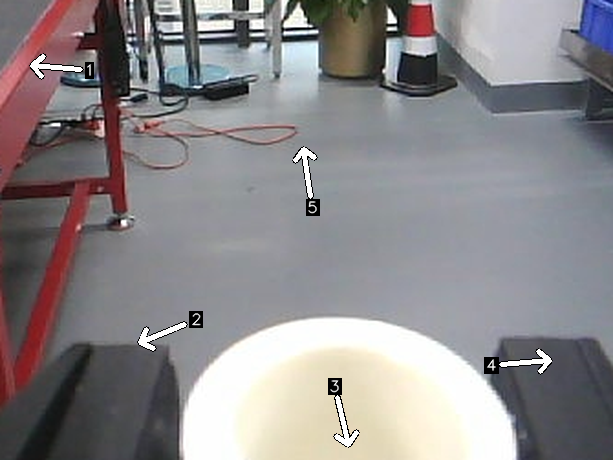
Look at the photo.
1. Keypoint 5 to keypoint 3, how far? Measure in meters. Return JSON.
{"value_m": 2.84}
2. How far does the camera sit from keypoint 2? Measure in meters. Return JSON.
{"value_m": 2.02}
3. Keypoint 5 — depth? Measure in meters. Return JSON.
{"value_m": 2.94}
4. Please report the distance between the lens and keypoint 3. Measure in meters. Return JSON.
{"value_m": 0.11}
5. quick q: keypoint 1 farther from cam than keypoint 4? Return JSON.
{"value": true}
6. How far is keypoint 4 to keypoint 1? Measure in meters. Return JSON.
{"value_m": 1.33}
